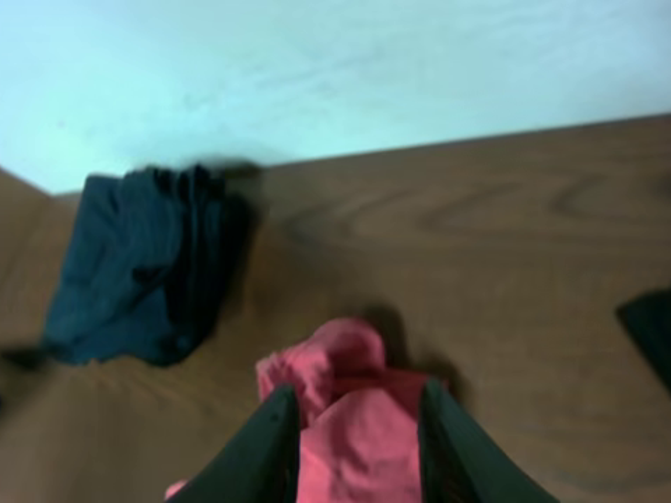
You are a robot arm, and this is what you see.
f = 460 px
1. I want to know how far point (x=333, y=48) is from point (x=271, y=310). (Unit: inches)
about 12 inches
2. Point (x=333, y=48) vs point (x=10, y=31), which is nearer the lens?
point (x=333, y=48)
3. how far is point (x=10, y=31) from point (x=318, y=382) in real life
(Unit: inches)
about 21 inches
4. Which object has the greater depth, point (x=271, y=310) or point (x=318, y=382)?
point (x=271, y=310)
5. Which is nearest the camera out of point (x=555, y=189) and point (x=53, y=126)?
point (x=555, y=189)
6. Based on this photo, what's the distance between point (x=53, y=126) and point (x=227, y=359)? (Unit: inches)
about 19 inches
7. Estimate depth: point (x=227, y=359). (Unit: inches)
about 22 inches
